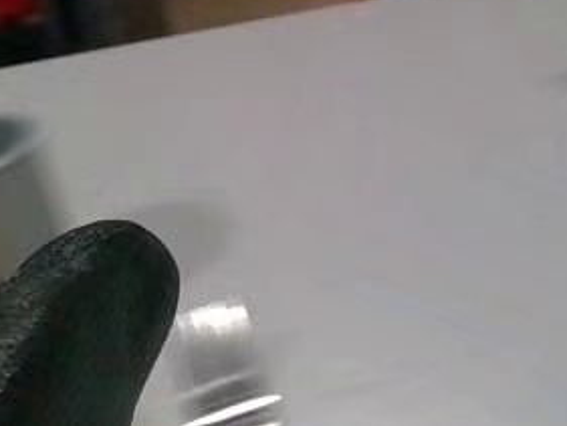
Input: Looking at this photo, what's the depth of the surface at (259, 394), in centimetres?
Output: approx. 30 centimetres
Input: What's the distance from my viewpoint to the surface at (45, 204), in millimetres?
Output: approx. 355 millimetres
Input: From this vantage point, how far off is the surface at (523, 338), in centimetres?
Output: approx. 30 centimetres
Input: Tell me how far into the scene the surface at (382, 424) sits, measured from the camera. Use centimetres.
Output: approx. 28 centimetres
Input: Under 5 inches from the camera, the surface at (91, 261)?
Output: yep
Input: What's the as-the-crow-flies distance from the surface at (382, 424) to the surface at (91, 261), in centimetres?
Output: approx. 21 centimetres
